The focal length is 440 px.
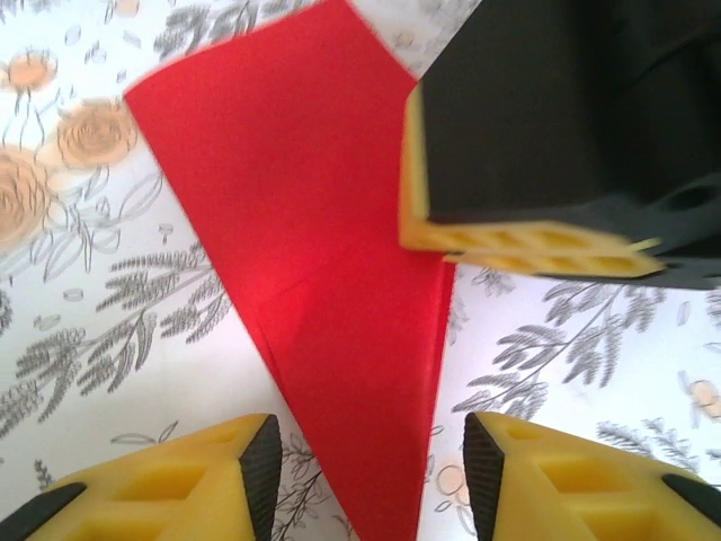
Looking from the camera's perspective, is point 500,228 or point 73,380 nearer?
point 500,228

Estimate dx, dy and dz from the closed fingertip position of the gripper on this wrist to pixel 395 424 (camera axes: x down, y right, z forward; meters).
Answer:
(0.013, 0.008, 0.043)

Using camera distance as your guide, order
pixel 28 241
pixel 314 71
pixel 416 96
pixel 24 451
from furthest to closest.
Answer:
pixel 314 71 → pixel 28 241 → pixel 24 451 → pixel 416 96

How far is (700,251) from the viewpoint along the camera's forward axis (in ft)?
0.235

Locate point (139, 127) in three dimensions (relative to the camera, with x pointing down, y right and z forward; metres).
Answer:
(-0.053, -0.084, 0.162)

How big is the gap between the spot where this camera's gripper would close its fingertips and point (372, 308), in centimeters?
5.7

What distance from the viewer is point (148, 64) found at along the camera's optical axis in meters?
0.173

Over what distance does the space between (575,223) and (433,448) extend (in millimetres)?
94

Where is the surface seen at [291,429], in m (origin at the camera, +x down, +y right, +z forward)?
(0.048, -0.022, 0.133)

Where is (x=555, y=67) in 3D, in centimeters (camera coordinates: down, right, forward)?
(-3.2, 3.0, 6.9)

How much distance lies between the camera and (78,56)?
16.9 centimetres

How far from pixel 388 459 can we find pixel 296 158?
0.109m

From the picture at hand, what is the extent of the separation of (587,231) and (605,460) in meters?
0.036

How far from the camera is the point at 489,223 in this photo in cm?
8.1

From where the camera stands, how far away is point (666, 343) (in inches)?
6.39

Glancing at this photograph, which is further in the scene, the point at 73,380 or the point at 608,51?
the point at 73,380

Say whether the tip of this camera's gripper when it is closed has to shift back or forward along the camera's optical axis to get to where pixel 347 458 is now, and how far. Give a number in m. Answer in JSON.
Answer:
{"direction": "forward", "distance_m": 0.038}

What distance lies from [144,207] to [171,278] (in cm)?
2.9

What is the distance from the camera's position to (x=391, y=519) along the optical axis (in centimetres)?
12.7

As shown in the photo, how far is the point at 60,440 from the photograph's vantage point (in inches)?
4.86

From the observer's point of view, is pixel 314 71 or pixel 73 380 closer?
pixel 73 380

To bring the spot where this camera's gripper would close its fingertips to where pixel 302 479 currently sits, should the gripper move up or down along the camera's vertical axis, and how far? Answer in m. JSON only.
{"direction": "down", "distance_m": 0.027}

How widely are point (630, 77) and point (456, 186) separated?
31 millimetres

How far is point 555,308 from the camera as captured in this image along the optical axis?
16.1cm

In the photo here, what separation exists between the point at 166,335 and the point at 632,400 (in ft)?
0.522

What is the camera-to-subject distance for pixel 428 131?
0.303 ft

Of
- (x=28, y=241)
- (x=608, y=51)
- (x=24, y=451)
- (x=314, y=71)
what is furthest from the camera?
(x=314, y=71)
